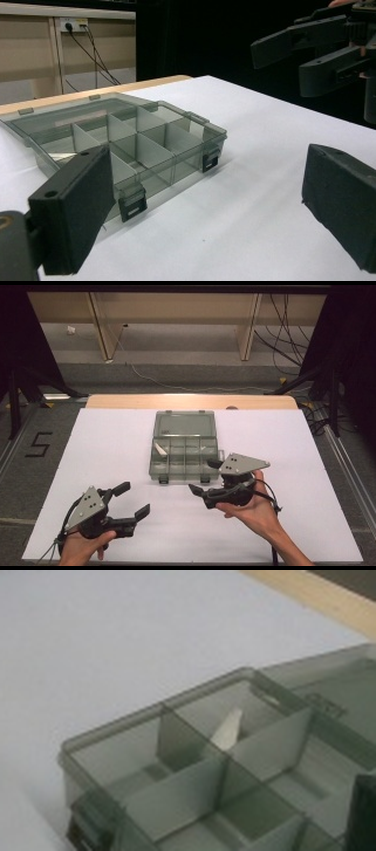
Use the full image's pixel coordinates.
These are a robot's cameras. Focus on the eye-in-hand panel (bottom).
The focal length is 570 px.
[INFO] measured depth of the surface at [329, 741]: 0.320 m.
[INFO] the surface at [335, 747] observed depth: 0.319 m.
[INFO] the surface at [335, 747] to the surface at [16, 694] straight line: 0.195 m.
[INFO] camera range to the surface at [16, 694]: 0.364 m.
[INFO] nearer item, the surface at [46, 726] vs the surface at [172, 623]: The surface at [46, 726].
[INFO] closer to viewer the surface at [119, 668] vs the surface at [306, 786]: The surface at [306, 786].
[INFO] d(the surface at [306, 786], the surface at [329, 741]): 0.028 m.
